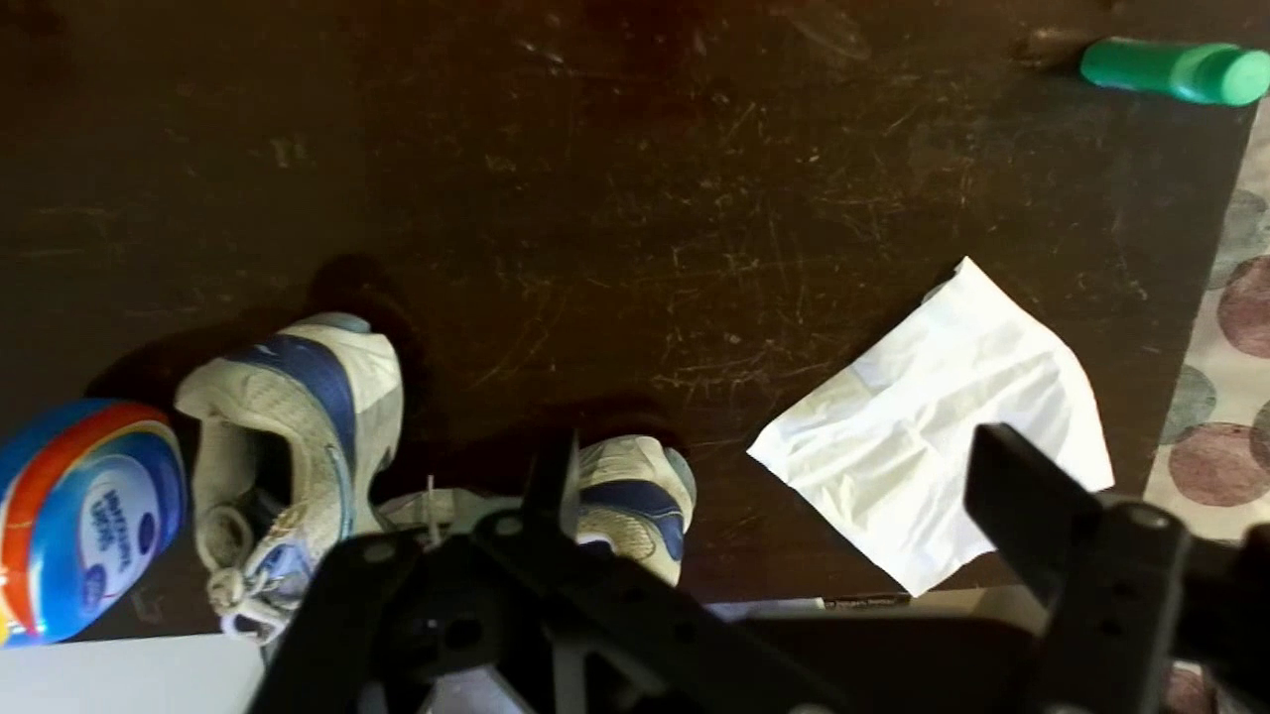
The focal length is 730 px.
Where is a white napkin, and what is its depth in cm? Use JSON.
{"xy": [866, 447], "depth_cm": 50.8}
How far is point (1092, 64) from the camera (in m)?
0.39
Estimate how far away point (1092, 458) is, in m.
0.51
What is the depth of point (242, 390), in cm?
36.3
